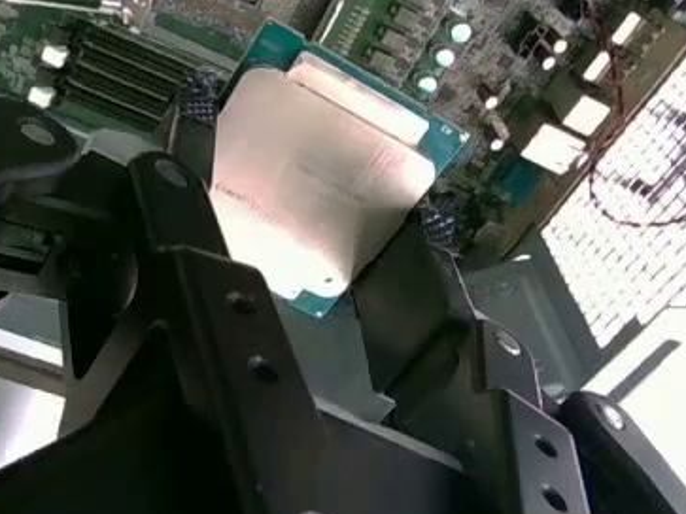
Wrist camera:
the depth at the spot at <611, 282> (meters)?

0.297 meters

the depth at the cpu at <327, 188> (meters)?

0.147 meters

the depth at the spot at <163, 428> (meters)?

0.073 meters

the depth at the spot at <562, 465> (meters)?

0.095 meters

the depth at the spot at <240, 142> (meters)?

0.140 meters

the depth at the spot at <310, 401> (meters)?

0.078 meters

